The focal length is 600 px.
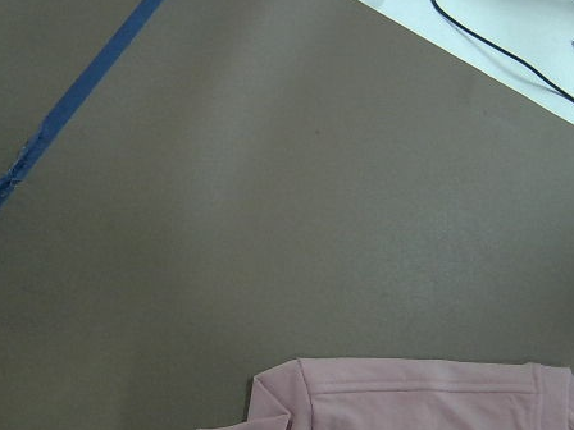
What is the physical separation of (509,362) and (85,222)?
0.750 ft

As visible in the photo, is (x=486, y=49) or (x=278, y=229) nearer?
(x=278, y=229)

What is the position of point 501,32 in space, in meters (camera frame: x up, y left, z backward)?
(0.185, -0.217, -0.616)

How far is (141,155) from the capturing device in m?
0.299

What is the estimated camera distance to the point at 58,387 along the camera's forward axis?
0.790ft

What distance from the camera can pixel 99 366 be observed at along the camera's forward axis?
250 mm

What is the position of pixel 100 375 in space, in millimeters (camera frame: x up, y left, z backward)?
(-68, 79, -248)

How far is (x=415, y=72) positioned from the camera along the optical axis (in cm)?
39.1

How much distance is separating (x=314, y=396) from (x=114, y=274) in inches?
4.21

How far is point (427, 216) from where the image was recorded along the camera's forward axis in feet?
1.127

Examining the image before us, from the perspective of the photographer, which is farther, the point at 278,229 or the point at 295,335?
the point at 278,229

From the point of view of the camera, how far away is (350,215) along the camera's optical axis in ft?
1.071

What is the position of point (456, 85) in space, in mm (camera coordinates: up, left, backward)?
(86, -111, -399)

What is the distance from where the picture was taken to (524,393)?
1.029 ft

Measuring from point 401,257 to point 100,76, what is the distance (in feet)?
0.616

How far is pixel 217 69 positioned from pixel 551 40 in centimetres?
44.7

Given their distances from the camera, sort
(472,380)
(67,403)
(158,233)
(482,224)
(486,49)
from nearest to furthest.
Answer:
1. (67,403)
2. (158,233)
3. (472,380)
4. (482,224)
5. (486,49)

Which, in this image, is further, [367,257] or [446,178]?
[446,178]

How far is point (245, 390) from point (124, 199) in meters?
0.107

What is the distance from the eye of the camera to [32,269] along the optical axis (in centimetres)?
25.7

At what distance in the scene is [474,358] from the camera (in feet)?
1.031

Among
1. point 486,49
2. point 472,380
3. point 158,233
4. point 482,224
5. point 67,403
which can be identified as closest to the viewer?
point 67,403

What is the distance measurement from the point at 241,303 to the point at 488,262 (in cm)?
14.9
